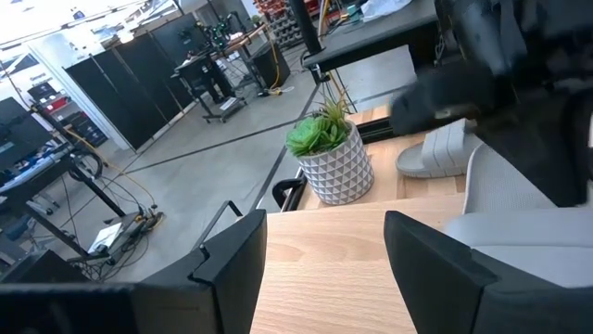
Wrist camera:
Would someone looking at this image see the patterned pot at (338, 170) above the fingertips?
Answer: Yes.
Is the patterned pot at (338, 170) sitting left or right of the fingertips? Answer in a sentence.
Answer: For the patterned pot at (338, 170), it's right.
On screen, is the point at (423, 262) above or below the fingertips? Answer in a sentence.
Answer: The point at (423, 262) appears below the fingertips in the picture.
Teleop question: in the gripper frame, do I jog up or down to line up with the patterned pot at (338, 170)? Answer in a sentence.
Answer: The gripper should go down.
